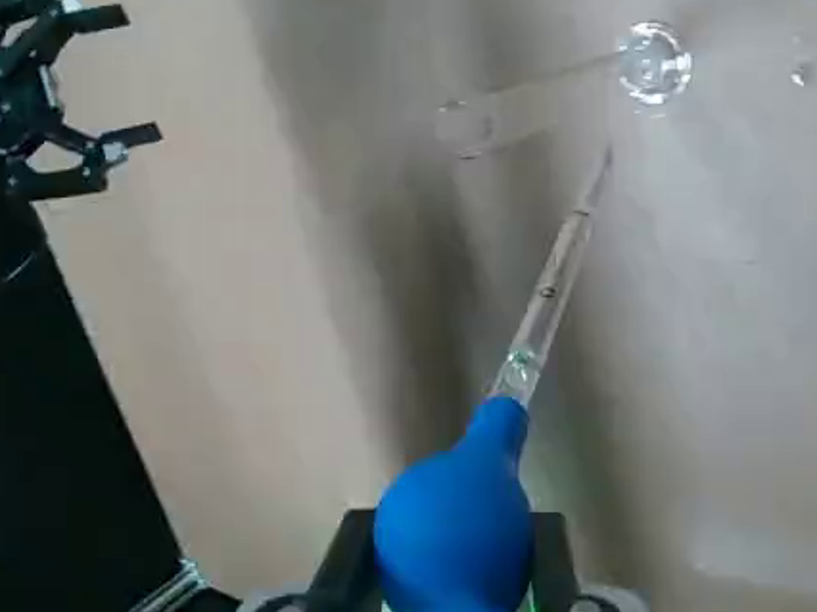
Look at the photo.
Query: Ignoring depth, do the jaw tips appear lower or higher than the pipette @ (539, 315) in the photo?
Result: Lower
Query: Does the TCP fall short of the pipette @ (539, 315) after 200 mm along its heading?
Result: No
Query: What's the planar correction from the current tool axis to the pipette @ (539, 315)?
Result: 0.021 m right; 0.035 m up
